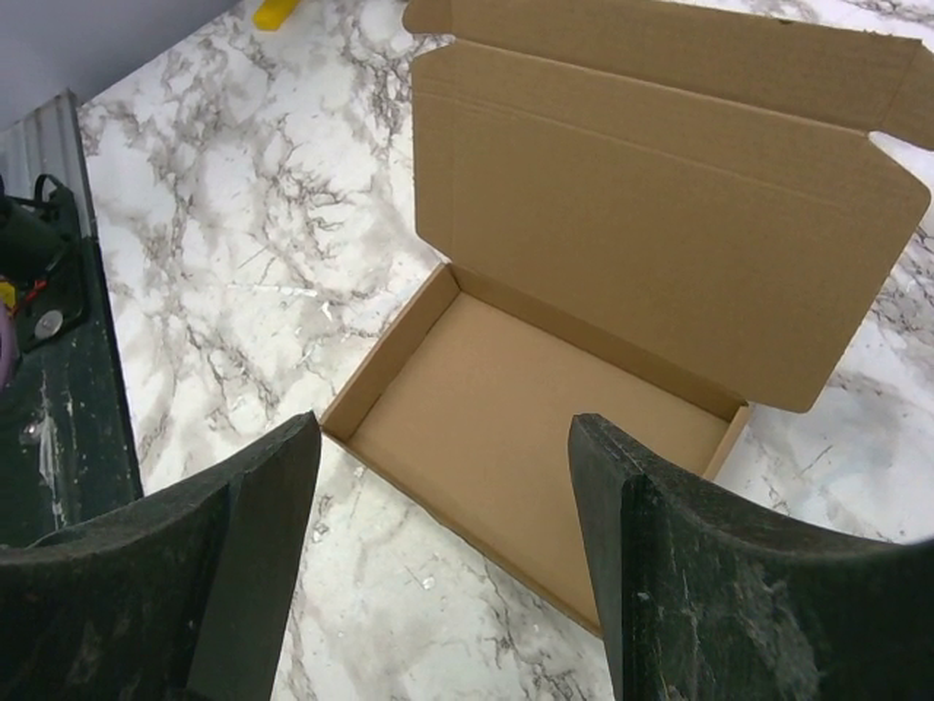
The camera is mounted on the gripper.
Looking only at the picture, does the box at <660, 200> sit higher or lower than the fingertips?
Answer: higher
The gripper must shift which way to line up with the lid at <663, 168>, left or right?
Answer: right
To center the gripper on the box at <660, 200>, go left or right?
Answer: right
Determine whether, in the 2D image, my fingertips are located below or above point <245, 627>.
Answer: above
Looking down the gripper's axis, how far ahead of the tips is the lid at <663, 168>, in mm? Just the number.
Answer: 138
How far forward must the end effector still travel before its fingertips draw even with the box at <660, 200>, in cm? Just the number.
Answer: 13.4
